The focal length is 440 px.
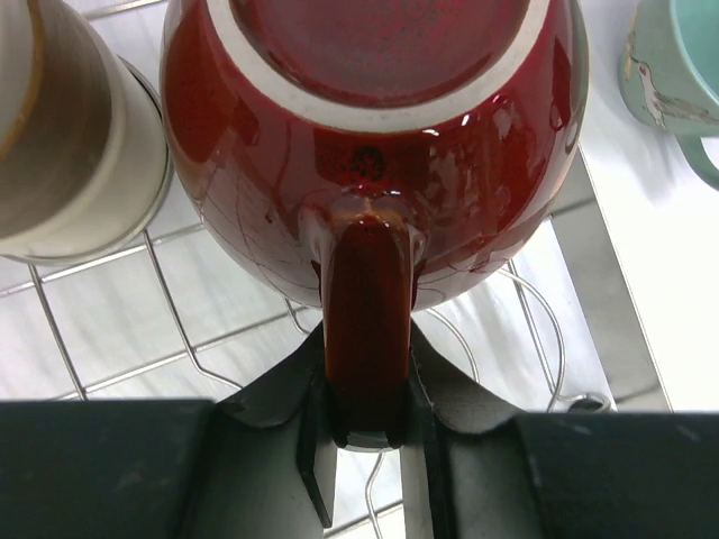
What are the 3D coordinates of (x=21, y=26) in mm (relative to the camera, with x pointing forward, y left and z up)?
(77, 61, 43)

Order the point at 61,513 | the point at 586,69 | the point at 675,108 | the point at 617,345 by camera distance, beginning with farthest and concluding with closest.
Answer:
the point at 617,345, the point at 675,108, the point at 586,69, the point at 61,513

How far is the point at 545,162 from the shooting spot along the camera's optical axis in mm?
99

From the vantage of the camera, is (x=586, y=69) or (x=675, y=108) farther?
(x=675, y=108)

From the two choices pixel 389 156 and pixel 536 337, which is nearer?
pixel 389 156

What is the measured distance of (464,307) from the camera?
21.6 centimetres

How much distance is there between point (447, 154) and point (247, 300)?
144mm

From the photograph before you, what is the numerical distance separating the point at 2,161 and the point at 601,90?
10.03 inches

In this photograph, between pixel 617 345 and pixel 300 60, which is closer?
pixel 300 60

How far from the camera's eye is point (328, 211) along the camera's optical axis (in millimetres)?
80

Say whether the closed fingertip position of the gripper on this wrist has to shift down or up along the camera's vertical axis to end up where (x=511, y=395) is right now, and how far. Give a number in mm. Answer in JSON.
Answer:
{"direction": "down", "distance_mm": 44}

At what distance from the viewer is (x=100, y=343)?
0.194 m

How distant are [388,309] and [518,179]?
4.3 centimetres

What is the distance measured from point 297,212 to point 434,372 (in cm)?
4.4

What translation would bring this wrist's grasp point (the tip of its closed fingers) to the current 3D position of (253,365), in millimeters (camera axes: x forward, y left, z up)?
(54, 53, -25)

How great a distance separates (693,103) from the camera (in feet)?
0.597

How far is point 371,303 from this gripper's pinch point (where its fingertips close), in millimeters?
73

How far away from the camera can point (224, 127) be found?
0.088 metres

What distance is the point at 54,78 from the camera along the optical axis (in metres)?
0.084

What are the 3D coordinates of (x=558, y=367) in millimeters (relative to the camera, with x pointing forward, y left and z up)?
(223, -99, -50)

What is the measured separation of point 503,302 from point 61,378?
0.208 m

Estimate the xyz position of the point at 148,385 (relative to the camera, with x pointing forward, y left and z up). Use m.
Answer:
(0.197, 0.098, -0.052)

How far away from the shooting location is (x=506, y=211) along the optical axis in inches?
3.89

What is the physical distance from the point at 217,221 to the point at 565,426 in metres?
0.095

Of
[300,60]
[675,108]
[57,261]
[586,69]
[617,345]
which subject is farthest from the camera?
[617,345]

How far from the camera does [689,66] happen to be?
0.173 meters

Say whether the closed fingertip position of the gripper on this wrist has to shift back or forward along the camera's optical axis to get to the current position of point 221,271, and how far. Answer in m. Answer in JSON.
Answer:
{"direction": "forward", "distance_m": 0.053}
